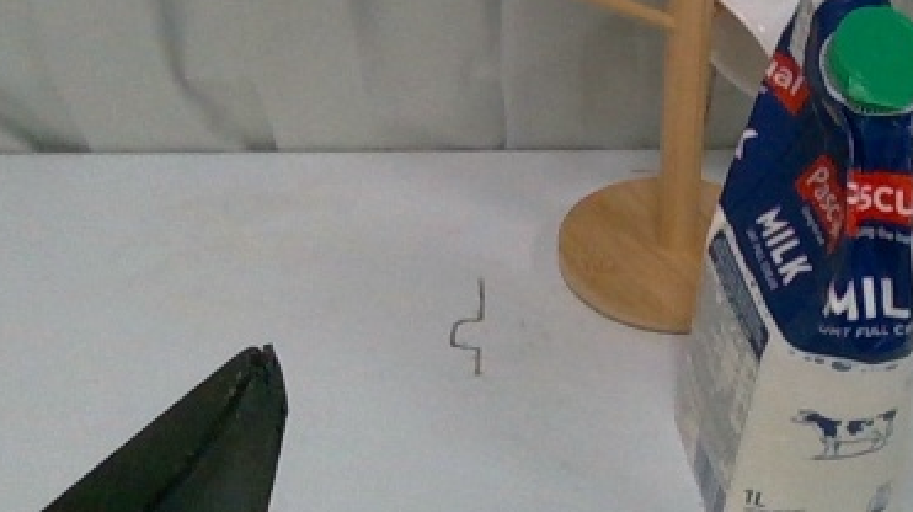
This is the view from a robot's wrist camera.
Suppose the image is cut down the middle and the two halves trade places. Would the green cap at x=877, y=50 then sit in the right-hand half?
no
On a centred gripper, which side is a bumper pad against the wooden stand at x=631, y=244 least needed, right or left?
left
